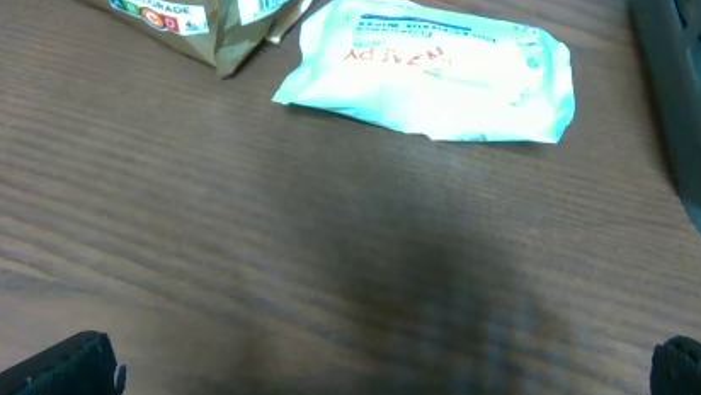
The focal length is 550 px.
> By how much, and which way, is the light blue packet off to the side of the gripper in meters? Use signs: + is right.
0.028
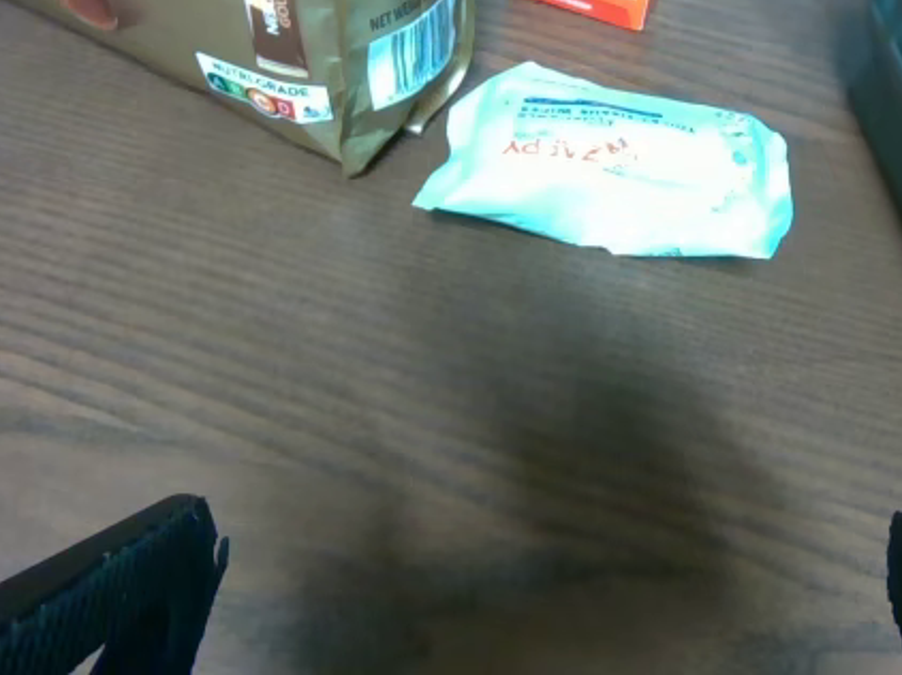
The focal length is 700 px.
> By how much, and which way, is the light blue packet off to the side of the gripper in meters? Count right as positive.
0.028
